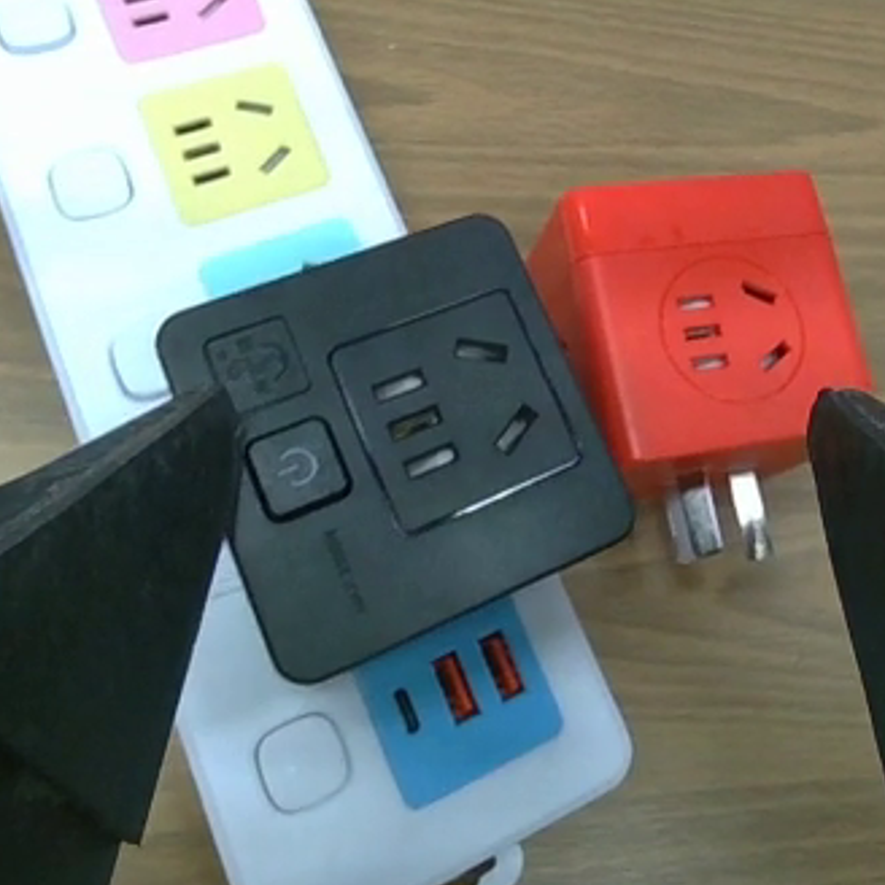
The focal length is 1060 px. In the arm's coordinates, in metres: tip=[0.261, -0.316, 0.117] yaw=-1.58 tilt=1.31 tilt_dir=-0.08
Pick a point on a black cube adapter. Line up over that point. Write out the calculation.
Black cube adapter: pixel (430, 470)
Going straight down, the gripper lands at: (503, 441)
Gap right in the picture ≈ -0.011 m
Gap up in the picture ≈ -0.004 m
Picture right, in the arm's axes = (cos(yaw), sin(yaw)) = (cos(-1.58), sin(-1.58)) = (-0.009, -1.000)
Picture up, in the arm's axes = (-sin(yaw), cos(yaw)) = (1.000, -0.009)
Move = gap right * picture right + gap up * picture up = -0.011 * (-0.009, -1.000) + (-0.004) * (1.000, -0.009) = (-0.004, 0.011) m
Goal = tip + move = (0.261, -0.316) + (-0.004, 0.011) = (0.257, -0.305) m
Length of the move = sqrt((-0.004)^2 + 0.011^2) = 0.012 m
Already lined up (within 0.02 m)? 0.012 < 0.02, so yes
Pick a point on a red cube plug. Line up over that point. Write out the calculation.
Red cube plug: pixel (694, 295)
Going straight down, the gripper lands at: (503, 441)
Gap right in the picture ≈ 0.045 m
Gap up in the picture ≈ 0.040 m
Picture right, in the arm's axes = (cos(yaw), sin(yaw)) = (cos(-1.58), sin(-1.58)) = (-0.009, -1.000)
Picture up, in the arm's axes = (-sin(yaw), cos(yaw)) = (1.000, -0.009)
Move = gap right * picture right + gap up * picture up = 0.045 * (-0.009, -1.000) + 0.040 * (1.000, -0.009) = (0.040, -0.045) m
Goal = tip + move = (0.261, -0.316) + (0.040, -0.045) = (0.301, -0.361) m
Length of the move = sqrt(0.040^2 + (-0.045)^2) = 0.060 m
Already lined up (within 0.02 m)? 0.060 >= 0.02, so no
